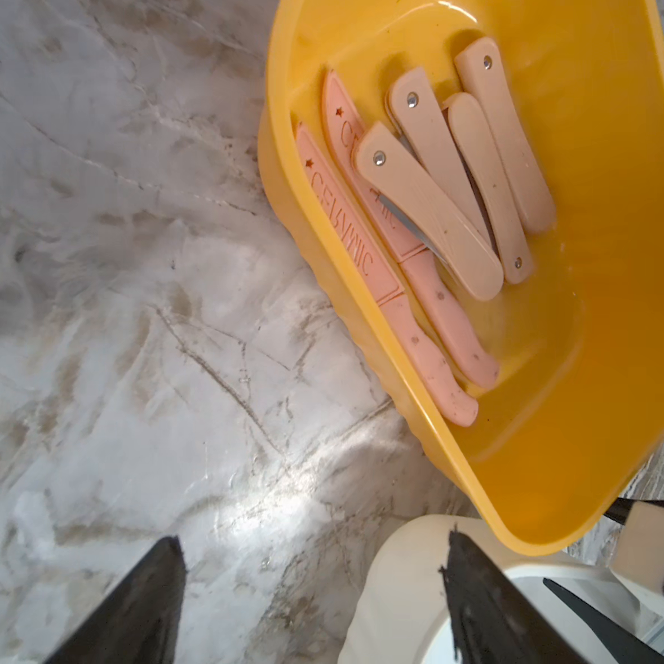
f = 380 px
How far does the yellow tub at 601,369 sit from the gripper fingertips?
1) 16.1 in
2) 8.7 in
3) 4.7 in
2) 8.7 in
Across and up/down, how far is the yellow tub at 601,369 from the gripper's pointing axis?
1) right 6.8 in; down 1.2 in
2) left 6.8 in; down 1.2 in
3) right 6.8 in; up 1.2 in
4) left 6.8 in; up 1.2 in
1) right 6.8 in; down 1.2 in
